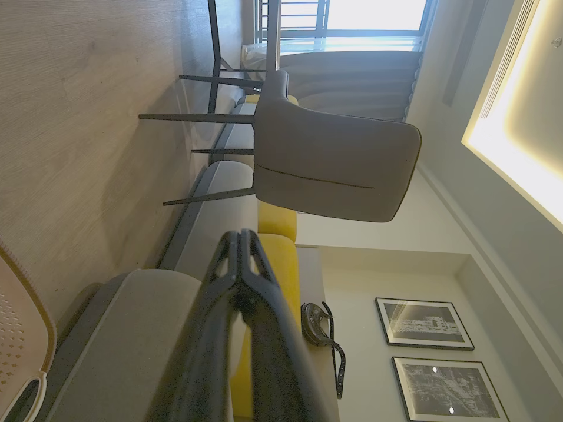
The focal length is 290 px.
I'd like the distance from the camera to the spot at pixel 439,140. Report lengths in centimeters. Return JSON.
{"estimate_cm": 365.9}
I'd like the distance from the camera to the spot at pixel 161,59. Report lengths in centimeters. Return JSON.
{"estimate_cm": 109.8}
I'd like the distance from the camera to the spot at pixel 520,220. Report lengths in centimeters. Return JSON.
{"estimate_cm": 255.7}
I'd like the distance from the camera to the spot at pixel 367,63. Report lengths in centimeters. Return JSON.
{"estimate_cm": 344.7}
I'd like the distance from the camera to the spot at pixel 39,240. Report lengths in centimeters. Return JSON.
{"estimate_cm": 54.5}
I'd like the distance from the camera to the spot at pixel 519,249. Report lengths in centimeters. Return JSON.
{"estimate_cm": 256.8}
